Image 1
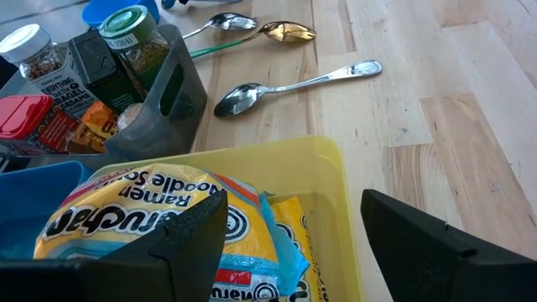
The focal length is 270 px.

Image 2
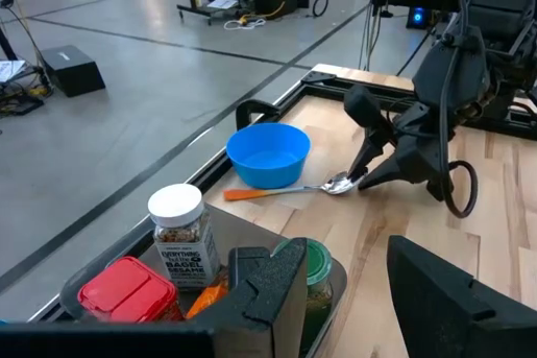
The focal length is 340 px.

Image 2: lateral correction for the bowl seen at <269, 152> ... 86 mm left
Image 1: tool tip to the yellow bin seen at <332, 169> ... 82 mm
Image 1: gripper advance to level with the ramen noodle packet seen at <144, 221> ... 12 mm
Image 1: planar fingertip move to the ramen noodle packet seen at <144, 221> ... 70 mm left; 18 mm down
